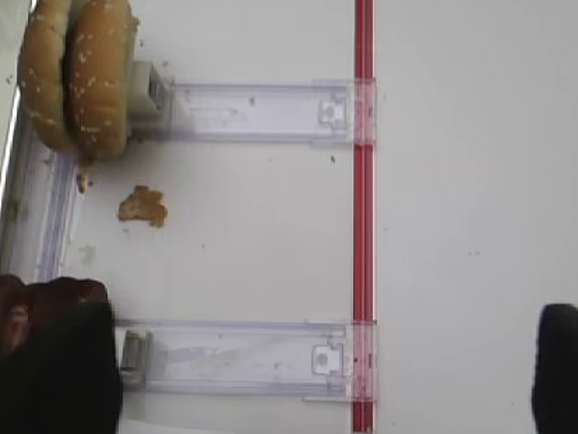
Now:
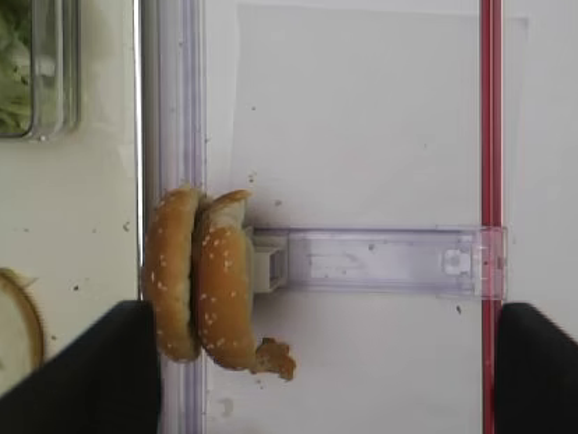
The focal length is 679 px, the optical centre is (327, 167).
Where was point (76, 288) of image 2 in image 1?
out of view
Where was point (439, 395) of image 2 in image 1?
[310, 237]
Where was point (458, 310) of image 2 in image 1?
[332, 159]
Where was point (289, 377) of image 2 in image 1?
[159, 224]
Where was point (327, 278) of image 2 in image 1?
[207, 129]
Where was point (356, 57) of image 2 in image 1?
out of view
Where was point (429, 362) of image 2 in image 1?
[302, 205]
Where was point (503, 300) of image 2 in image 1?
[373, 147]
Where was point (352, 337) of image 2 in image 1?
[227, 182]
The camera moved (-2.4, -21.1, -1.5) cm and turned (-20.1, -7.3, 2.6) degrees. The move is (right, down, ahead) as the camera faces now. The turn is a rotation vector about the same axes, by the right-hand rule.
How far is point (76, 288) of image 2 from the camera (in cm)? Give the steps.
In image 1: out of view, so can't triangulate
Depth by eye ≈ 39.1 cm
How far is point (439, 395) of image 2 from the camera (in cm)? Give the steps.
In image 1: (310, 237)
Lens distortion: small
With the camera's turn undone = (310, 237) rotated by (20.1, 7.3, -2.6) degrees = (396, -7)
Parallax in y = -7 - 395 = -402 px
Pixels from centre = -7 - 167 = -174 px
Depth = (focal length * move down - pixels from centre * move ahead) / parallax = (679 * (-21.1) - (-174) * (-1.5)) / (-402) = (-14326.9 - 261) / (-402) = -14587.9 / (-402) = 36.3 cm
